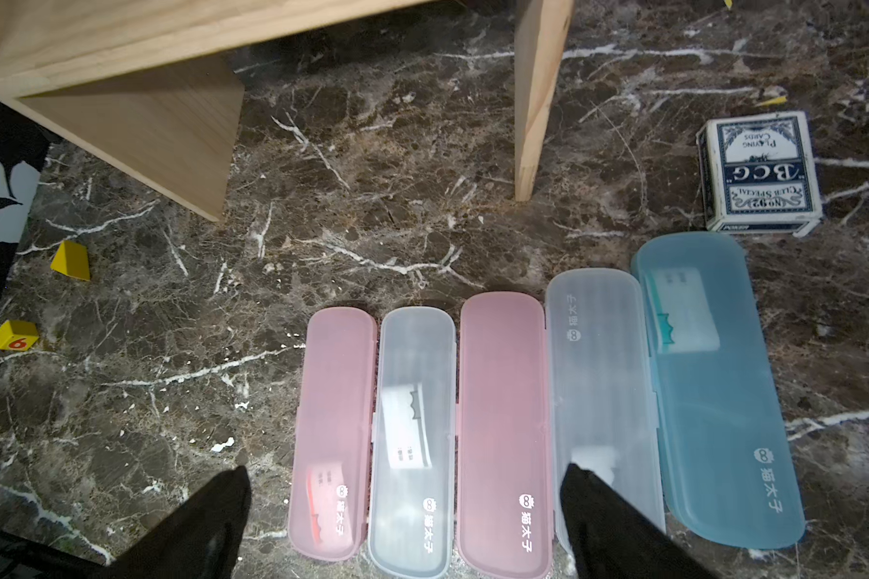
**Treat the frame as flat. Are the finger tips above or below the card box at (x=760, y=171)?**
below

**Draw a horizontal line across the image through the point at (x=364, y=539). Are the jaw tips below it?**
no

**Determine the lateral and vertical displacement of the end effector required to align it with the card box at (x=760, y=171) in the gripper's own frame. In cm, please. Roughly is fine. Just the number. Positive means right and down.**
(+29, -6)

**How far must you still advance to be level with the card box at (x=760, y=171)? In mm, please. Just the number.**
222

